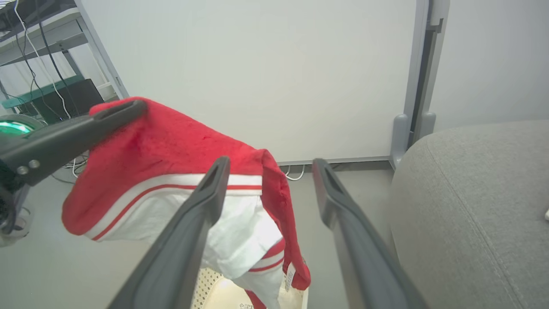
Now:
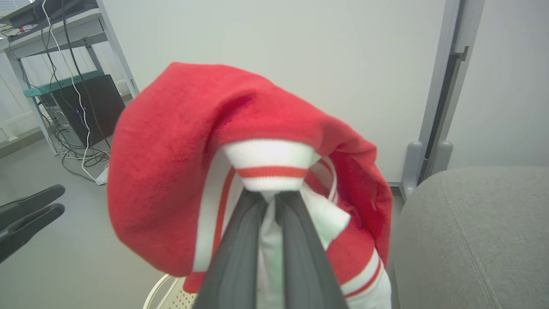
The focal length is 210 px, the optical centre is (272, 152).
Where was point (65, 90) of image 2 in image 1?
[47, 97]
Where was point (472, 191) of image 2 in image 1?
[455, 147]
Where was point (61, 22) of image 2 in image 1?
[37, 25]
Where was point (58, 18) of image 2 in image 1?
[33, 21]
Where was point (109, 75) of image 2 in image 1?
[89, 79]
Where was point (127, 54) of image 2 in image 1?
[110, 52]
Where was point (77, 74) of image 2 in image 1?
[58, 79]
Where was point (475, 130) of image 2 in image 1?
[455, 99]
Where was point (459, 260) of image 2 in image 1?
[449, 206]
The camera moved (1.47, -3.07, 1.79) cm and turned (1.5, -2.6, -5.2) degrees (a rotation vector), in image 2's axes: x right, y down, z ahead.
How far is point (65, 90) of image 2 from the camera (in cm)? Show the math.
Match in image 1: (47, 97)
Lens distortion: too large to triangulate
Depth by eye ≈ 134.2 cm
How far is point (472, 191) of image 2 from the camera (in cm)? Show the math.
Match in image 1: (455, 147)
Lens distortion: too large to triangulate
Depth by eye ≈ 30.4 cm
